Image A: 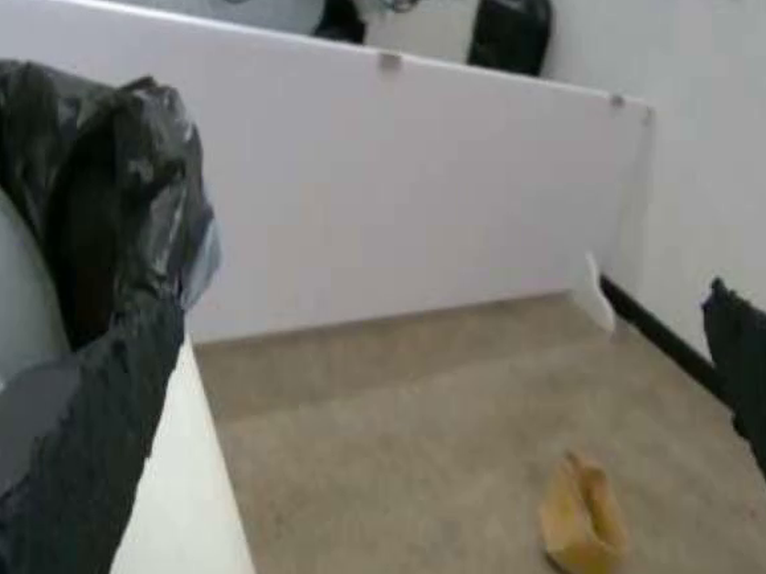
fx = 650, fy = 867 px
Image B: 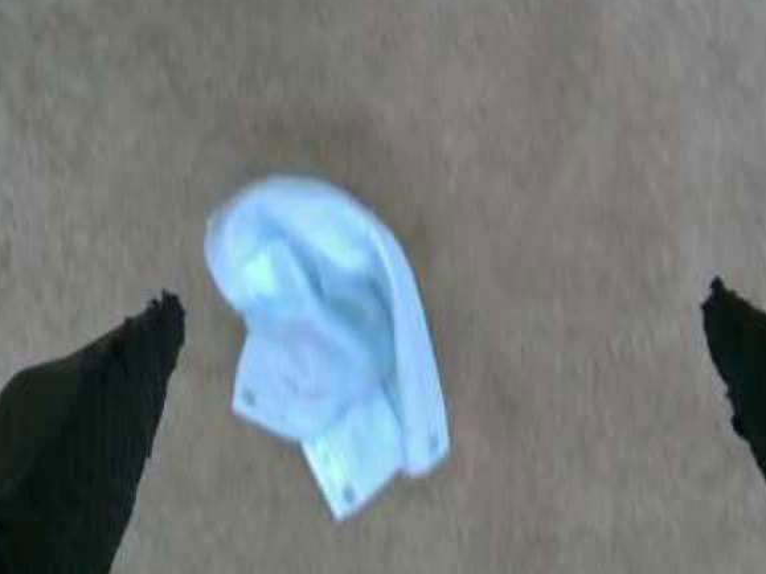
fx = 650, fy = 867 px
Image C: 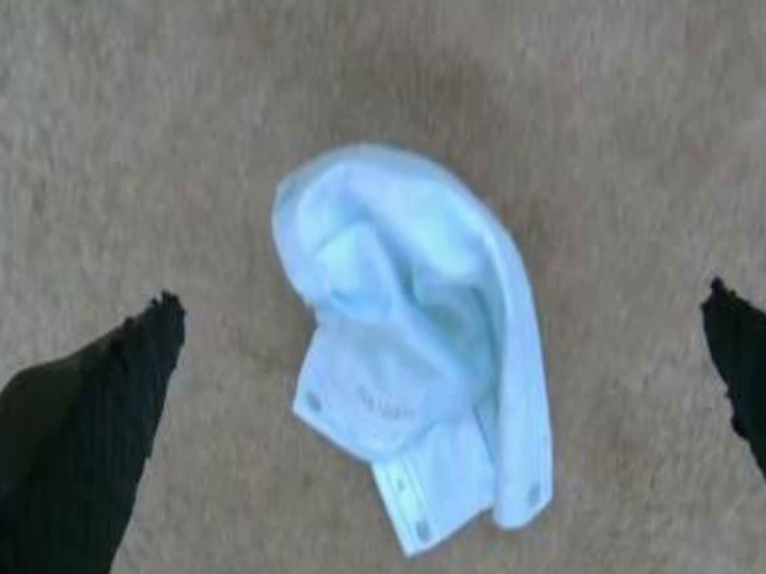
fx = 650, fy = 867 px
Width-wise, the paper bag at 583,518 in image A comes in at 0.141 meters.
